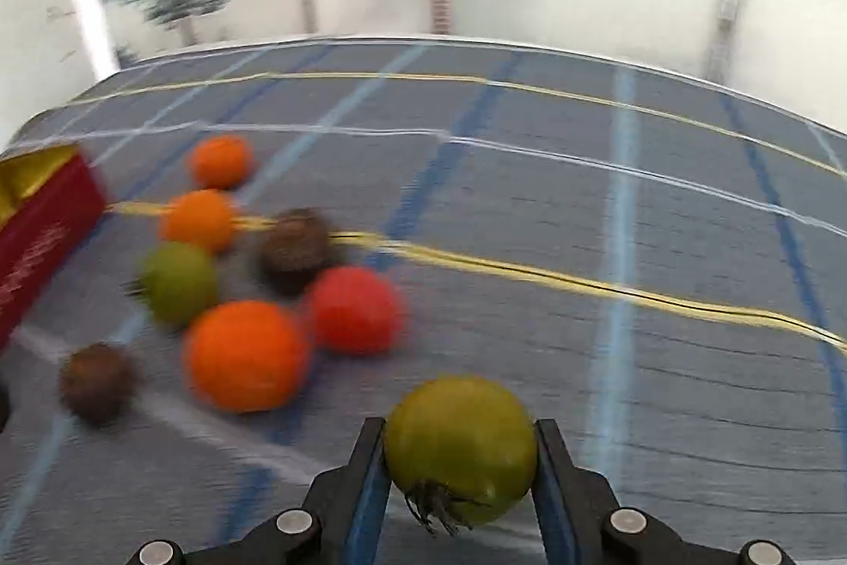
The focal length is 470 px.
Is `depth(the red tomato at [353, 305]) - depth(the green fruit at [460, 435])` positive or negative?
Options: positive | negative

positive

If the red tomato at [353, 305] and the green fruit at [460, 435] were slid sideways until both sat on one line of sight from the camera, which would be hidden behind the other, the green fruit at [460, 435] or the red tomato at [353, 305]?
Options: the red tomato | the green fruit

the red tomato

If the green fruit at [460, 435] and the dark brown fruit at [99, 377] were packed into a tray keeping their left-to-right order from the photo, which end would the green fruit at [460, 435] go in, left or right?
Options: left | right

right

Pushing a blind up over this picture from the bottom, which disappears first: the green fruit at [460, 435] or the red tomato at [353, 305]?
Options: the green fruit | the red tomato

the green fruit

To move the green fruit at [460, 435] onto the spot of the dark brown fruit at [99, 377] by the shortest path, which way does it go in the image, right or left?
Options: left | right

left

